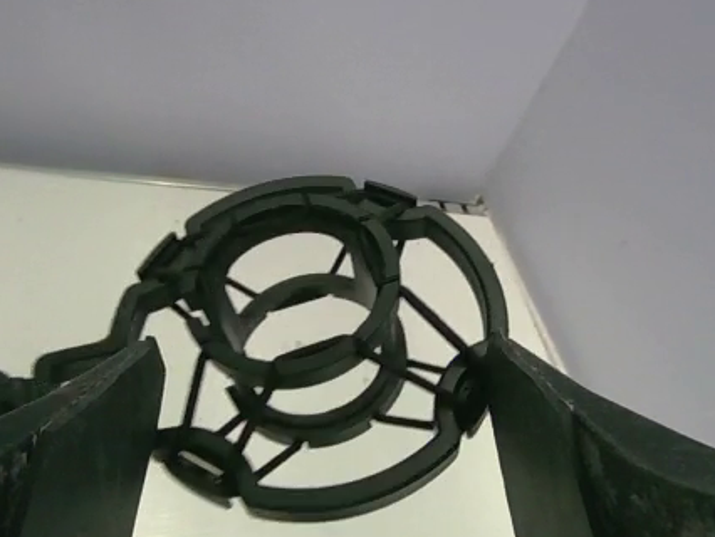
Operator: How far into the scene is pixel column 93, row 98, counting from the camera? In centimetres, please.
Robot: 62.5 centimetres
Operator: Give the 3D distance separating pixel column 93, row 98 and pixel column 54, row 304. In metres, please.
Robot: 0.214 metres
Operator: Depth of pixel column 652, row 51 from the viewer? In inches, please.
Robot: 22.5 inches
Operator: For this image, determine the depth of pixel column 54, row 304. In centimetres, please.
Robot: 53.1 centimetres
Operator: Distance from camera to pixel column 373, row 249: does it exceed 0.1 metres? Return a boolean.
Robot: True
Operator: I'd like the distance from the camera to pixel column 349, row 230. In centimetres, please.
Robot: 17.1 centimetres
